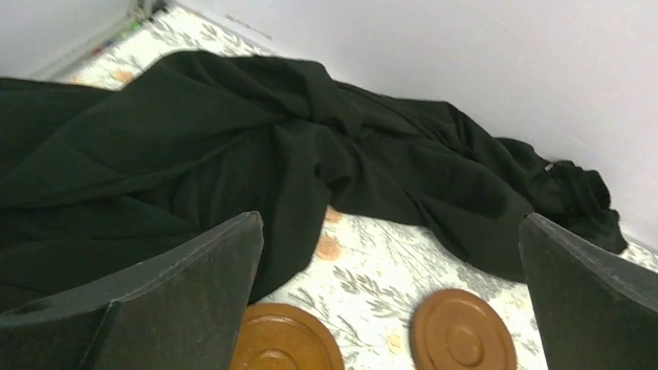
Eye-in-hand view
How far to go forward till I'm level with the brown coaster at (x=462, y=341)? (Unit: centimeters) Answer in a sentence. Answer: Along the tool axis, the brown coaster at (x=462, y=341) sits beyond the tool tip by 6.0 centimeters.
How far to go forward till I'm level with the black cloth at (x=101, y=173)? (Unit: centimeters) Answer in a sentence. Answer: Along the tool axis, the black cloth at (x=101, y=173) sits beyond the tool tip by 12.8 centimeters.
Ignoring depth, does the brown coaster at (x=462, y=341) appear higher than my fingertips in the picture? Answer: No.
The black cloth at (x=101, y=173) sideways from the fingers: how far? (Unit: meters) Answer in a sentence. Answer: With respect to the gripper tips, the lateral displacement of the black cloth at (x=101, y=173) is 0.221 meters left.
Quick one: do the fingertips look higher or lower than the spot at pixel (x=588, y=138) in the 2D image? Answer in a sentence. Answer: The fingertips are lower in the 2D image.
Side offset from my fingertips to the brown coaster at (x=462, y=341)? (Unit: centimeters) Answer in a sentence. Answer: Centering the tool tip on the brown coaster at (x=462, y=341) calls for a sideways translation of 6.1 centimeters right.
